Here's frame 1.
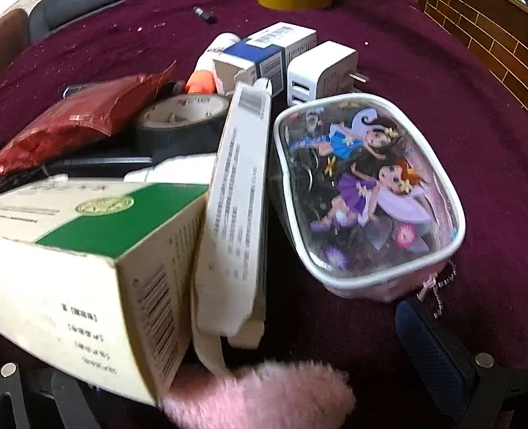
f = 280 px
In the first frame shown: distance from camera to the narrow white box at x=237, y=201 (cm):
9.9
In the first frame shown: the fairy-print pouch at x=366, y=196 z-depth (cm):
10.5
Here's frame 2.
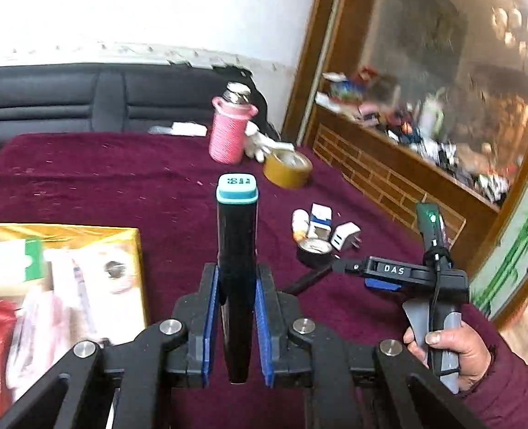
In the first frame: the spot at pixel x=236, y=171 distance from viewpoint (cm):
10.7
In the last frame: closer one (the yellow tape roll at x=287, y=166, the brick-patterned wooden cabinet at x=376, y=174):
yellow tape roll
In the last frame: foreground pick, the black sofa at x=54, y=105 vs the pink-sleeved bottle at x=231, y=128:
pink-sleeved bottle
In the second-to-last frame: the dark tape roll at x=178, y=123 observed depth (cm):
13.4
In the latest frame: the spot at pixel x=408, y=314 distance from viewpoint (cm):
28.3
